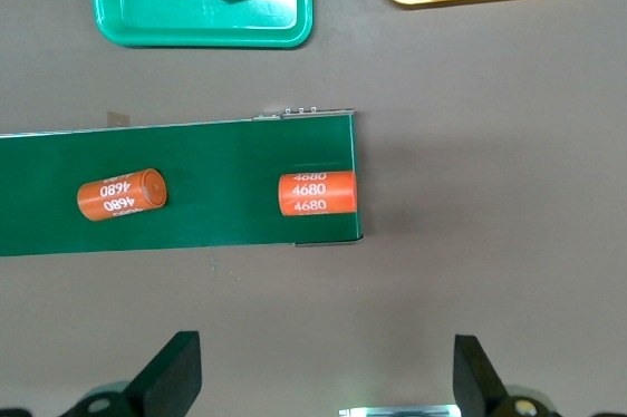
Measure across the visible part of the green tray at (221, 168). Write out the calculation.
Actual span ≈ 14.7 cm
Opposite edges: (175, 125), (180, 246)
Span in the image = sqrt((180 - 175)^2 + (246 - 125)^2) = 121 px
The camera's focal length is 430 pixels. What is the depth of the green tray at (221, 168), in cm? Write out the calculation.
Distance from the camera = focal length * actual span / span in the image = 430 * 14.7 / 121 = 52.2 cm
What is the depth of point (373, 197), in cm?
57.7
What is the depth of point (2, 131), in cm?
56.2
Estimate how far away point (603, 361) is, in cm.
64.1
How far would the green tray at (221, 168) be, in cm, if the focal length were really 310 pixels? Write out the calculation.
Distance from the camera = focal length * actual span / span in the image = 310 * 14.7 / 121 = 37.7 cm
